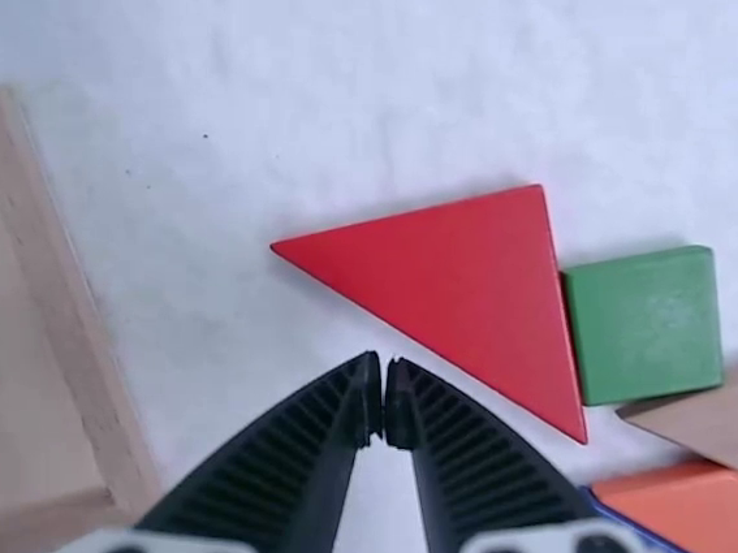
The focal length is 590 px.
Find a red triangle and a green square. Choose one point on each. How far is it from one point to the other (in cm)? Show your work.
Red triangle: pixel (458, 280), depth ≈ 15.5 cm
Green square: pixel (643, 323), depth ≈ 15.4 cm
Offset in the image plane ≈ 4.9 cm
Depth offset = 15.5 - 15.4 = 0.1 cm
Distance = sqrt(offset in the image plane^2 + depth offset^2) = sqrt(4.9^2 + 0.1^2) = 4.9 cm
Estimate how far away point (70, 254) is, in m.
0.16
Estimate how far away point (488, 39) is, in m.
0.15
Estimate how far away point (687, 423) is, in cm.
16.1
